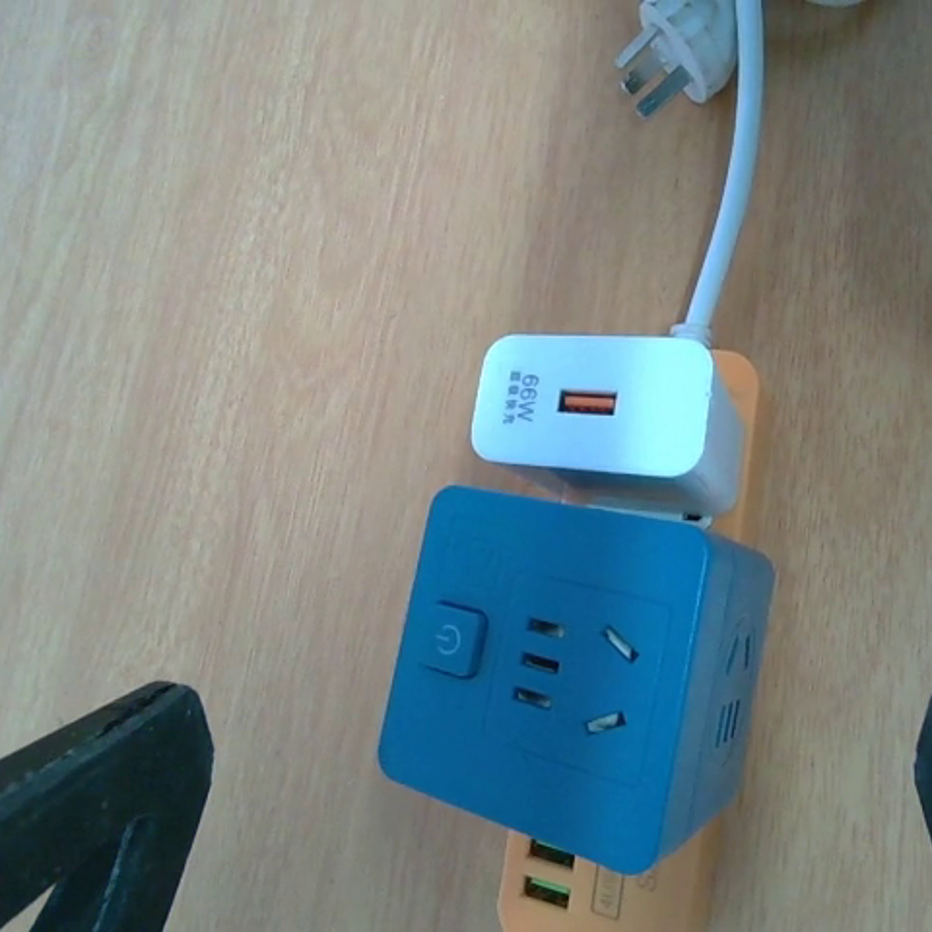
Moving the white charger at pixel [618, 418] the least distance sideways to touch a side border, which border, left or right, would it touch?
right
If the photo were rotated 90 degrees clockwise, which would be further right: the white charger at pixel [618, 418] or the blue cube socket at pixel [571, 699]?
the white charger
